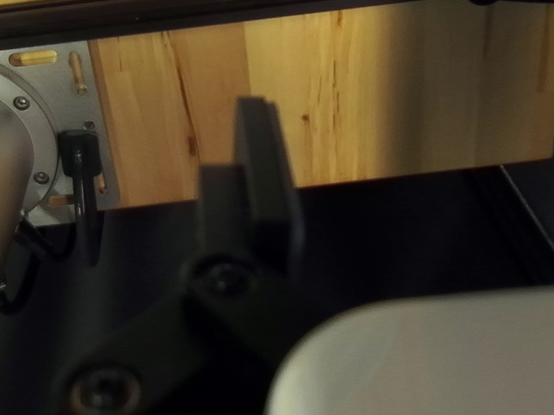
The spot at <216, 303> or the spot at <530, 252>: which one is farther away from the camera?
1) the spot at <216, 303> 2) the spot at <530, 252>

2

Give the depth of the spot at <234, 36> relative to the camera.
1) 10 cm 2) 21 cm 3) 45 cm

3

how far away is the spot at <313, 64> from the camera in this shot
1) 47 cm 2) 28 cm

1

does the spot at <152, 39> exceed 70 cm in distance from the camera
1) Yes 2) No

2

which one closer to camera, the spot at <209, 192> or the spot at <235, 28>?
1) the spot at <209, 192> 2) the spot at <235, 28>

1

